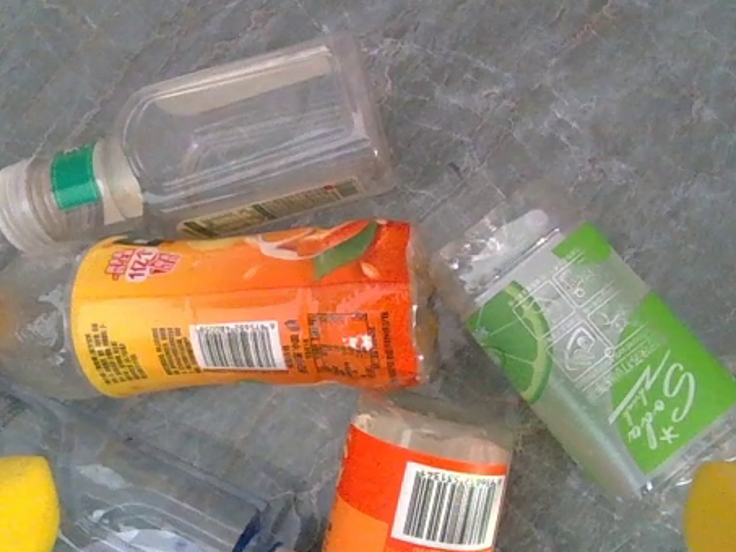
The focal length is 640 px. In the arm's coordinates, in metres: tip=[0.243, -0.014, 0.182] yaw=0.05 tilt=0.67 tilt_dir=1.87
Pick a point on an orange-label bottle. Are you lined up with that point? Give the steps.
Orange-label bottle: at (306, 304)
Going straight down, the gripper lands at: (439, 427)
Offset right in the image ~ -0.043 m
Offset up in the image ~ 0.040 m
Image right, in the arm's axes = (cos(yaw), sin(yaw)) = (cos(0.05), sin(0.05)) = (0.999, 0.050)
Image up, in the arm's axes = (-sin(yaw), cos(yaw)) = (-0.050, 0.999)
Move = offset right * image right + offset up * image up = -0.043 * (0.999, 0.050) + 0.040 * (-0.050, 0.999) = (-0.045, 0.038) m
Goal = tip + move = (0.243, -0.014) + (-0.045, 0.038) = (0.198, 0.024) m
Distance to move = sqrt((-0.045)**2 + 0.038**2) = 0.059 m
Lined up (within 0.02 m)? 0.059 >= 0.02, so no
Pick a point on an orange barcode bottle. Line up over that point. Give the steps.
Orange barcode bottle: at (415, 518)
Going straight down, the gripper lands at: (439, 427)
Offset right in the image ~ -0.008 m
Offset up in the image ~ -0.027 m
Image right, in the arm's axes = (cos(yaw), sin(yaw)) = (cos(0.05), sin(0.05)) = (0.999, 0.050)
Image up, in the arm's axes = (-sin(yaw), cos(yaw)) = (-0.050, 0.999)
Move = offset right * image right + offset up * image up = -0.008 * (0.999, 0.050) + (-0.027) * (-0.050, 0.999) = (-0.007, -0.027) m
Goal = tip + move = (0.243, -0.014) + (-0.007, -0.027) = (0.236, -0.041) m
Distance to move = sqrt((-0.007)**2 + (-0.027)**2) = 0.028 m
Lined up to begin with (within 0.02 m)? 0.028 >= 0.02, so no
